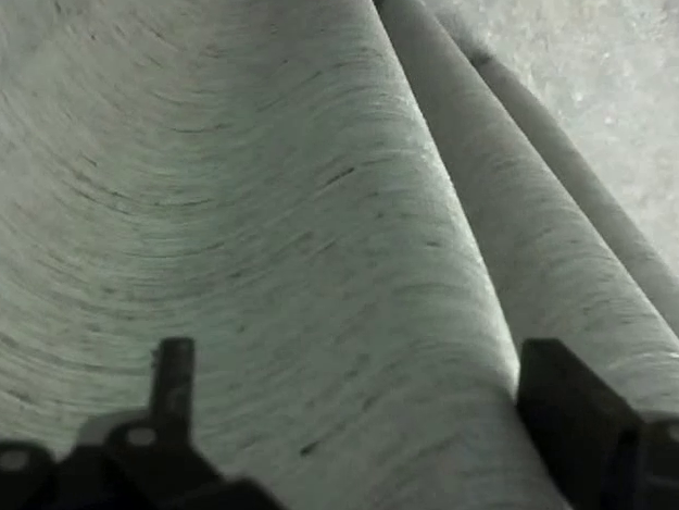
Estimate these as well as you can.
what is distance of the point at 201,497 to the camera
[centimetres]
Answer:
9.7
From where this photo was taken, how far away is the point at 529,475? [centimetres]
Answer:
15.4
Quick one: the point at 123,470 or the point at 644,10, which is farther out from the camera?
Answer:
point at 644,10
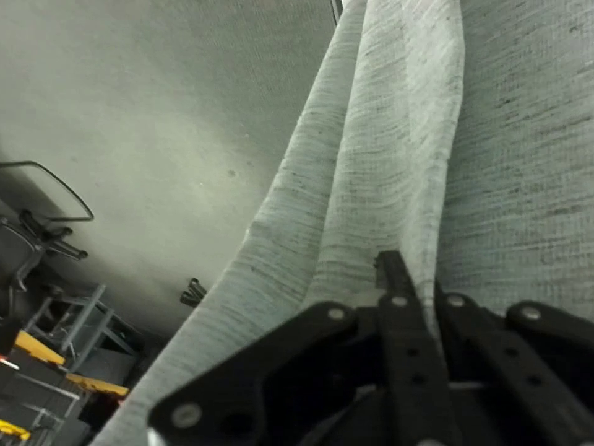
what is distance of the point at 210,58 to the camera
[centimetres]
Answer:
189.2
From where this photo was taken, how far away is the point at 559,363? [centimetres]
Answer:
10.8
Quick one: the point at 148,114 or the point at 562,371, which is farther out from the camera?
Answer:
point at 148,114
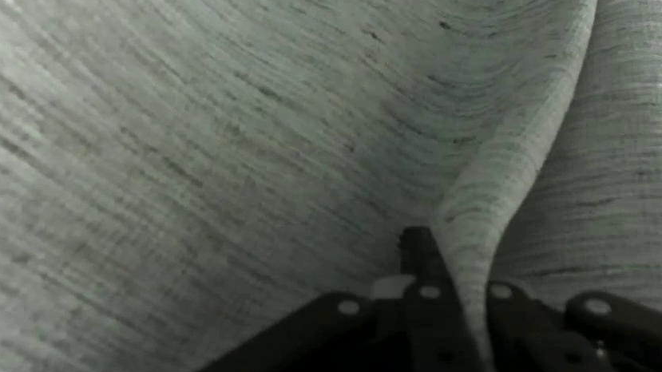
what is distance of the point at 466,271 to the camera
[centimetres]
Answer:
13.8
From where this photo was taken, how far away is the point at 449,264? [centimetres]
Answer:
14.2
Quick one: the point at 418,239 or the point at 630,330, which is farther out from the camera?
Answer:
point at 418,239
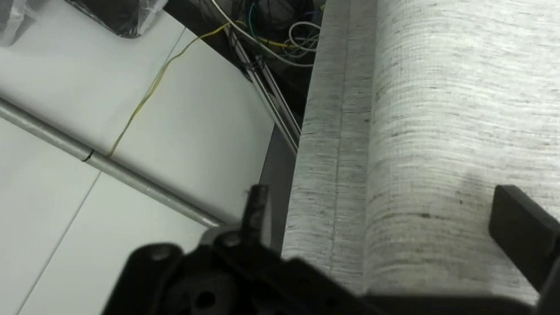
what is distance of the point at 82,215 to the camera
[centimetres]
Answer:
127.7
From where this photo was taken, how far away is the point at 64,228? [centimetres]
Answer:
123.6
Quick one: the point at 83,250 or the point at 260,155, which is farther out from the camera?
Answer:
point at 260,155
